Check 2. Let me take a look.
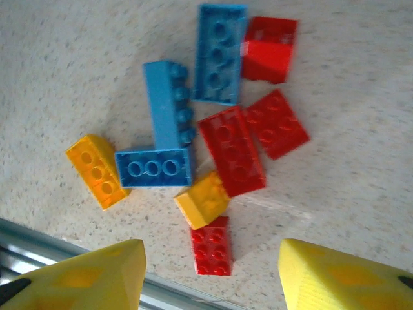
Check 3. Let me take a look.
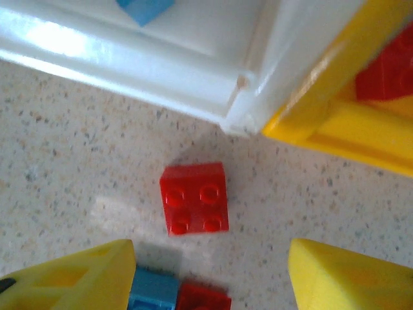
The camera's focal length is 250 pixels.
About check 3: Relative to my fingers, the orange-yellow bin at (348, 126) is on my right.
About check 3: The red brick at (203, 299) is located 7.8 centimetres from the end effector's fingertips.
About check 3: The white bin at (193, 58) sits 6.8 centimetres from the gripper's fingertips.
